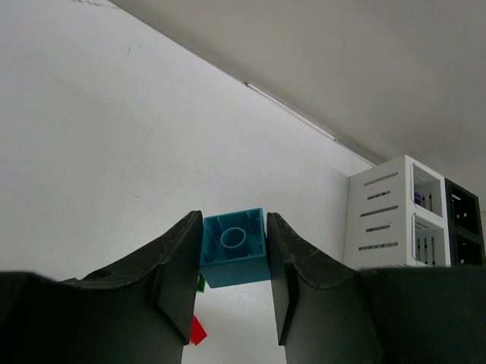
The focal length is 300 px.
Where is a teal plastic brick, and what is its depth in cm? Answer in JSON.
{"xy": [233, 252], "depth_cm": 14.1}
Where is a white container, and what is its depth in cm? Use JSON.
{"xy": [393, 229], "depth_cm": 46.7}
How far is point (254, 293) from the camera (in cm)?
44.1
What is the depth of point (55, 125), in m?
0.376
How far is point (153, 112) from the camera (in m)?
0.445
